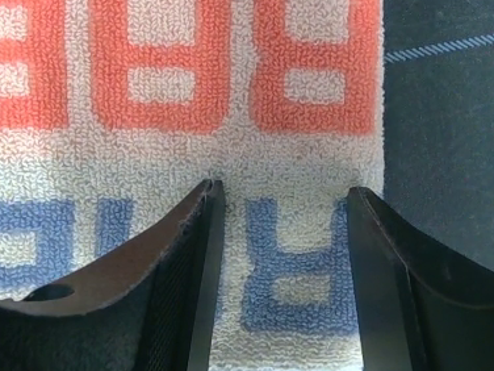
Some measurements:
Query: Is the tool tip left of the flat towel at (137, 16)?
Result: no
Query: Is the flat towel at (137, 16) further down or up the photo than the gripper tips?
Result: up
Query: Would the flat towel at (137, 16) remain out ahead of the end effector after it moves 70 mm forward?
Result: no
